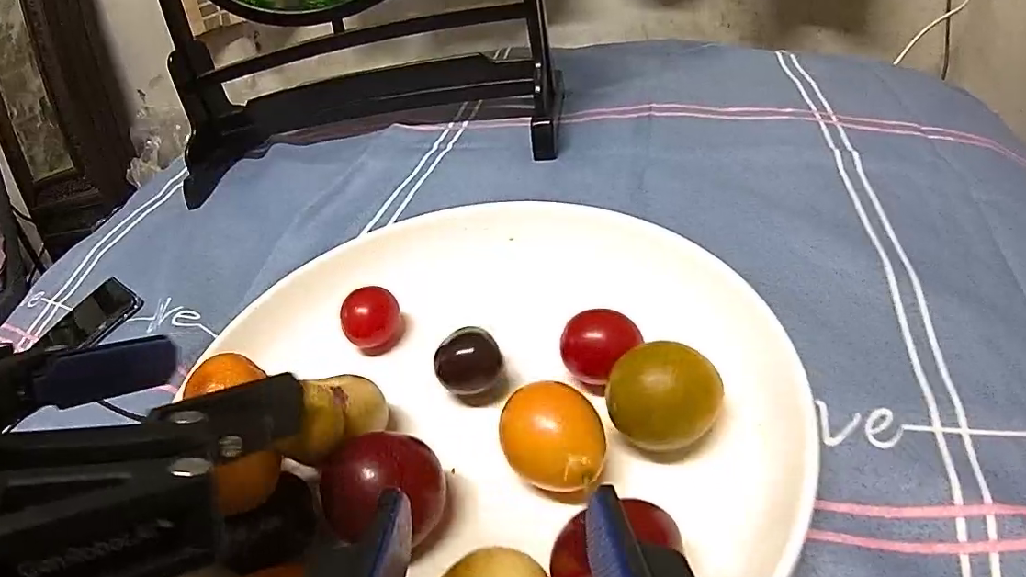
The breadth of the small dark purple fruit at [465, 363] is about 0.026 meters.
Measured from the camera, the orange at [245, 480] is 0.165 meters away.
